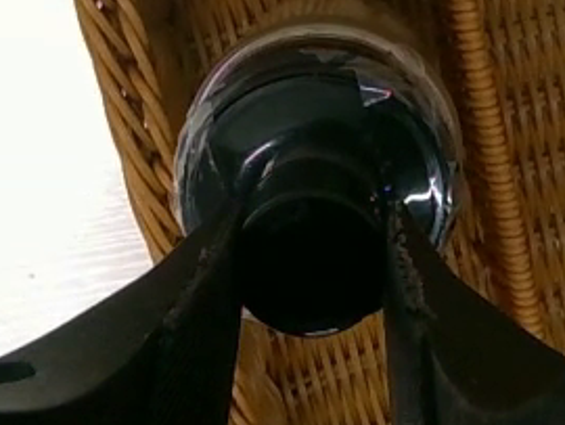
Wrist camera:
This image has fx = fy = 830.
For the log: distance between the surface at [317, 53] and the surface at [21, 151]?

16.7 centimeters

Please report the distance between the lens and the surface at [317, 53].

16.8 centimeters

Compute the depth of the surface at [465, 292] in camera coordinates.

10.1 centimeters

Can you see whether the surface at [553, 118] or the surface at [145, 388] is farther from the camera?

the surface at [553, 118]

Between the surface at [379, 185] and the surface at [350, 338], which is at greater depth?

the surface at [350, 338]

